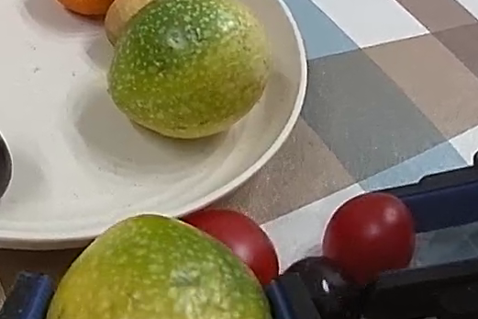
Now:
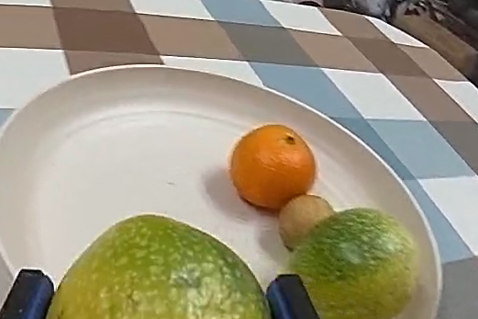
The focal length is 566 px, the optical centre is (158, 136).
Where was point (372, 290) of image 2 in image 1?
[205, 79]
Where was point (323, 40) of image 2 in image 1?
out of view
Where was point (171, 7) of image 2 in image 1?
out of view
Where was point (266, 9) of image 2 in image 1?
out of view
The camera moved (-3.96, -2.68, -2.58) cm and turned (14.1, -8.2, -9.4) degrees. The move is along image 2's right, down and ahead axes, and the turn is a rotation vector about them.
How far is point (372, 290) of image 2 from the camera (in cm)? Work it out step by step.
In image 1: (205, 79)
Lens distortion: too large to triangulate
Depth ≈ 18.4 cm
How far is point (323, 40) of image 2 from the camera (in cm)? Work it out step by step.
In image 1: out of view, so can't triangulate
Depth ≈ 46.7 cm
